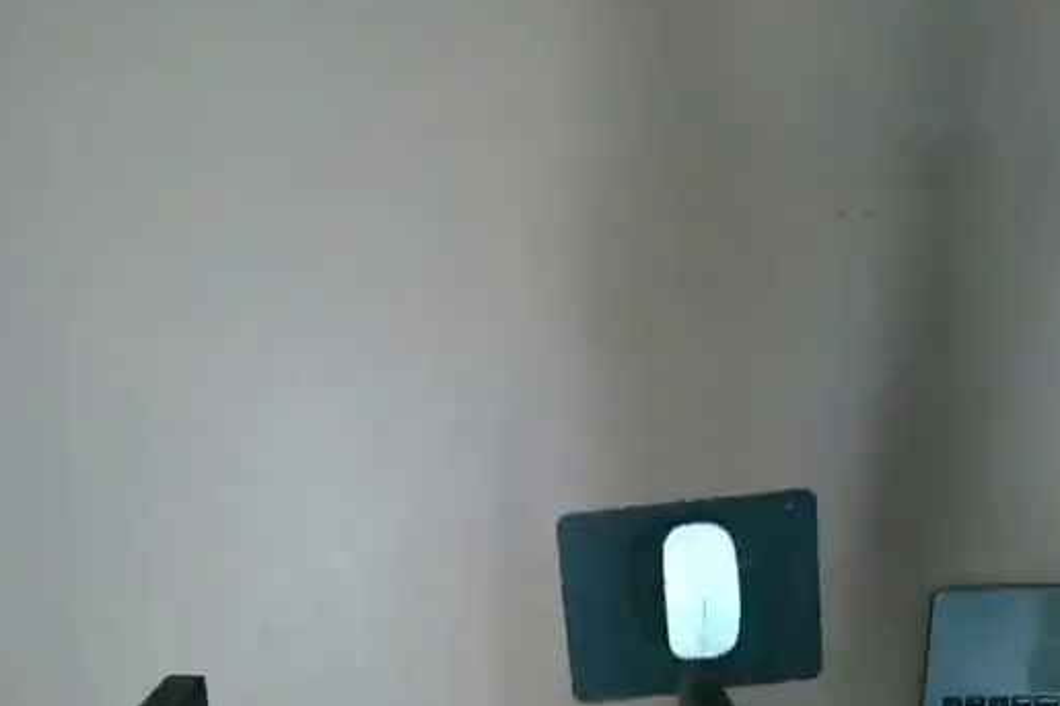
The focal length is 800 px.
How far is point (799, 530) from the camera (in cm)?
63.7
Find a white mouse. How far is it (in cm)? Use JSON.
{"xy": [700, 587], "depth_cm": 62.3}
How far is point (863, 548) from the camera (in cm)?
64.0
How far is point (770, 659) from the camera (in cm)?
65.6
